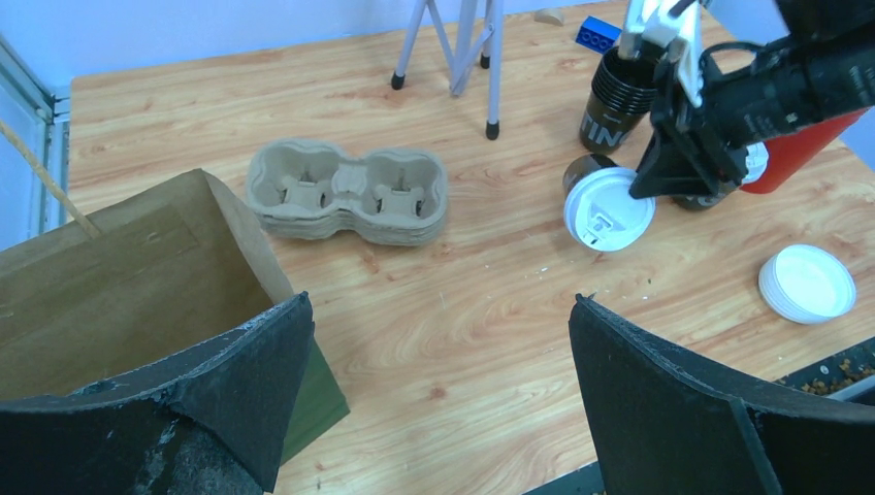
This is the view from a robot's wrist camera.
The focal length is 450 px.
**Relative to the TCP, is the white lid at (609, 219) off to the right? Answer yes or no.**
yes

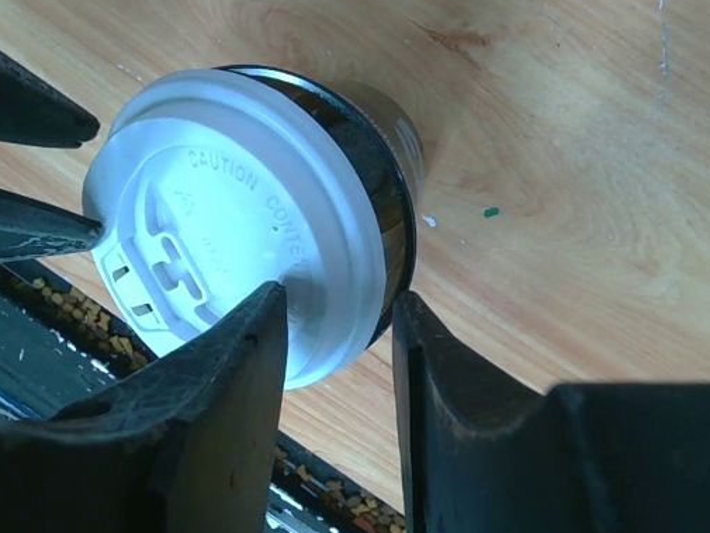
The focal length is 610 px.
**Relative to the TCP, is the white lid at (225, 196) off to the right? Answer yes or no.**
no

